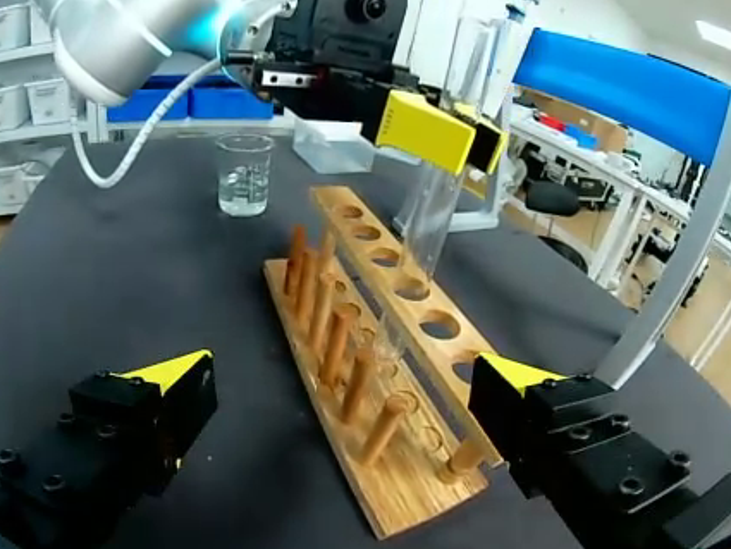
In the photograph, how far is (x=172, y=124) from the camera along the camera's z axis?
1.42m

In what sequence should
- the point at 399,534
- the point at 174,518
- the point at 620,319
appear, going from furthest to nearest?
1. the point at 620,319
2. the point at 399,534
3. the point at 174,518

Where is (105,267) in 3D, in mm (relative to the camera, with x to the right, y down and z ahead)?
(-239, 1, 274)

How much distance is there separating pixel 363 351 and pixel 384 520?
9.2cm

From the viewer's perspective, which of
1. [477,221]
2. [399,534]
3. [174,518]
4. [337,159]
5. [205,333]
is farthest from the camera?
[337,159]

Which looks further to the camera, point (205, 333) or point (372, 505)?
point (205, 333)

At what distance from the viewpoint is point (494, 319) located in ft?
1.07

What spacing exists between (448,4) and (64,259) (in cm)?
292.2

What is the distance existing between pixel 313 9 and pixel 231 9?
0.12m

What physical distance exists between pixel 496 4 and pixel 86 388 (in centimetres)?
340.8

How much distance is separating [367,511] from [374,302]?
188 millimetres

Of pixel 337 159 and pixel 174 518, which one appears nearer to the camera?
pixel 174 518

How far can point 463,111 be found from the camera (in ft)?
0.47

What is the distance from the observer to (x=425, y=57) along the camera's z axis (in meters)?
2.36

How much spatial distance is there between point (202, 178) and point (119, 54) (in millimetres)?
283

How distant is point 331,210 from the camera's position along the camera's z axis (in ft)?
0.85

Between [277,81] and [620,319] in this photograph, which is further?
[620,319]

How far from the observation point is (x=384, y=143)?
0.492ft

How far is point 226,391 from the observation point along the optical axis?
21.5 cm

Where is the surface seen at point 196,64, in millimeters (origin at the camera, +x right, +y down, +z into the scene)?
(-1014, -1241, 1744)

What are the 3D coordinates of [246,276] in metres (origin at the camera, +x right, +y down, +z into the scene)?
(-0.106, 0.003, 0.314)

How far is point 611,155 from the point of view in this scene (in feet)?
4.79

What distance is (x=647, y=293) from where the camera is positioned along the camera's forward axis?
2037 millimetres
